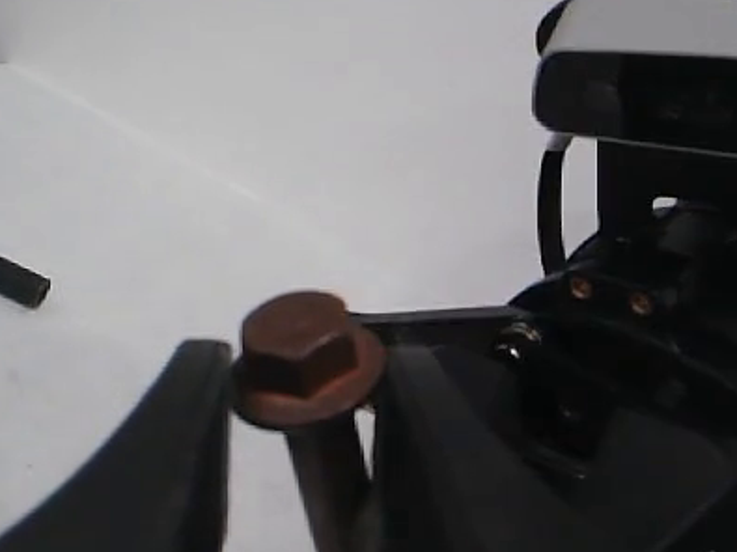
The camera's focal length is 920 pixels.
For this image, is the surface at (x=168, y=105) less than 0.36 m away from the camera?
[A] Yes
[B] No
B
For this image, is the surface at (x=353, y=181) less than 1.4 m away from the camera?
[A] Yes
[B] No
A
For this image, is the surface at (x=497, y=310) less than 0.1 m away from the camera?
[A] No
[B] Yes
A
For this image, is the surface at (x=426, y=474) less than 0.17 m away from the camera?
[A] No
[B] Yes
B
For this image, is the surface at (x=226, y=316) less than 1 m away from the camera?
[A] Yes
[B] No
A
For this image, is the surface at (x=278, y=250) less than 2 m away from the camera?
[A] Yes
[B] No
A
